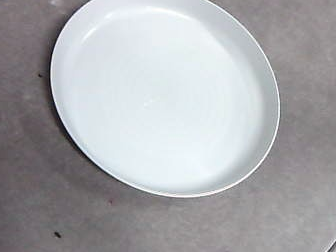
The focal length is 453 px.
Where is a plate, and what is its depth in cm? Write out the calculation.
Position in the image: (165, 92)
Endpoints: (55, 44), (275, 138)
Size in pixels = √((275 - 55)² + (138 - 44)²) = 239 px
Physical size ≈ 18.8 cm
Depth = focal length × physical size / size in pixels = 453 × 18.8 / 239 = 35.6 cm
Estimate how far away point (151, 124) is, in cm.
35.8
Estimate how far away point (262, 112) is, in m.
0.393
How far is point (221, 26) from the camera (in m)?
0.402
